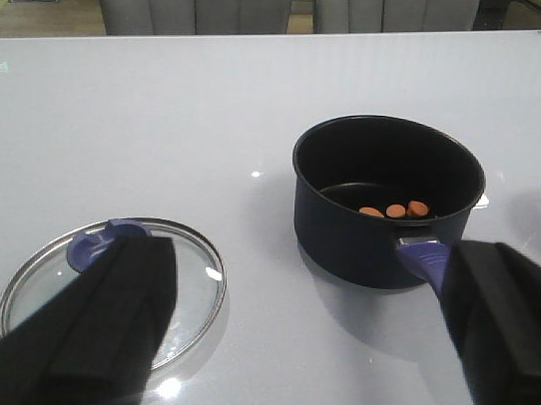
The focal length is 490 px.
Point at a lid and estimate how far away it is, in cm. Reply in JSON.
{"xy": [41, 278], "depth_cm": 41.4}
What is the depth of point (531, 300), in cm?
8.5
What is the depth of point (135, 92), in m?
0.699
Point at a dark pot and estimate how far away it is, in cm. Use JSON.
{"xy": [353, 162], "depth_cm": 53.3}
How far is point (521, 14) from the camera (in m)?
1.657
